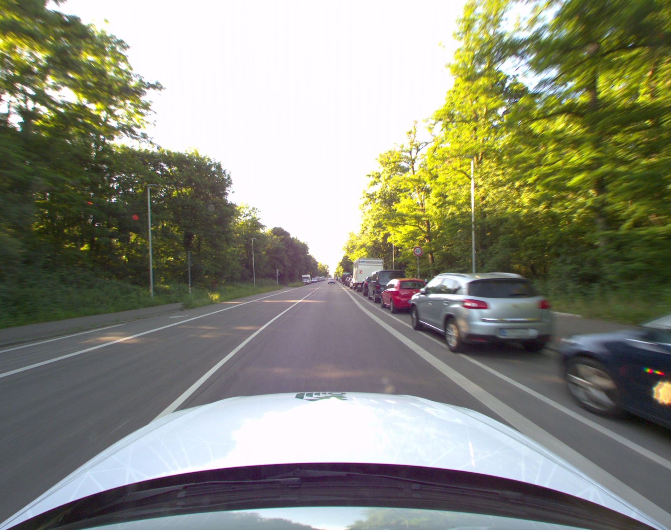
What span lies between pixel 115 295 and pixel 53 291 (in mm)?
3188

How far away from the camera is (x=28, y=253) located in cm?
1435

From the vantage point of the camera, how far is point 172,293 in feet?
79.8

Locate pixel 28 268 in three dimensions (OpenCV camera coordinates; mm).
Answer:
(-15279, 197, 14397)

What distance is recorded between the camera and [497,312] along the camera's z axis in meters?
5.87

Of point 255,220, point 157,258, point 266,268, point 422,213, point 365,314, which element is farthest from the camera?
point 266,268

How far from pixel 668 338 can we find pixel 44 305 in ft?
61.2

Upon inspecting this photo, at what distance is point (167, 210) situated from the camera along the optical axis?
27.6 metres

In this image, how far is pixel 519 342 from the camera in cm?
638

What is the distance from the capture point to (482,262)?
22.3 meters

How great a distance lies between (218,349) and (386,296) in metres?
9.40

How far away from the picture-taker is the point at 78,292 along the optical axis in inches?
640

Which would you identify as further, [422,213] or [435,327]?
[422,213]

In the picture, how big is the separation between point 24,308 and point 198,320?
737 centimetres

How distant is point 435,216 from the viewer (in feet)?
108

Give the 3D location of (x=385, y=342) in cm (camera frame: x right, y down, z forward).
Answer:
(115, 181, 729)

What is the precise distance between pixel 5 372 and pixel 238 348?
13.7ft

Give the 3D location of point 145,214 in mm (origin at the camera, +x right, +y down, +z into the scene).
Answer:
(-16062, -4163, 25175)

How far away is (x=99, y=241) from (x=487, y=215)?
25.4m

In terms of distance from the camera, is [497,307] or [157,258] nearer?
[497,307]

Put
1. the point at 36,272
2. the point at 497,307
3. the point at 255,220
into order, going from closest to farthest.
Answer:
the point at 497,307, the point at 36,272, the point at 255,220

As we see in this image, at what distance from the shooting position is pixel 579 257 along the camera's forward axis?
12.6 m

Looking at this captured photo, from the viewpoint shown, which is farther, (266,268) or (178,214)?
(266,268)
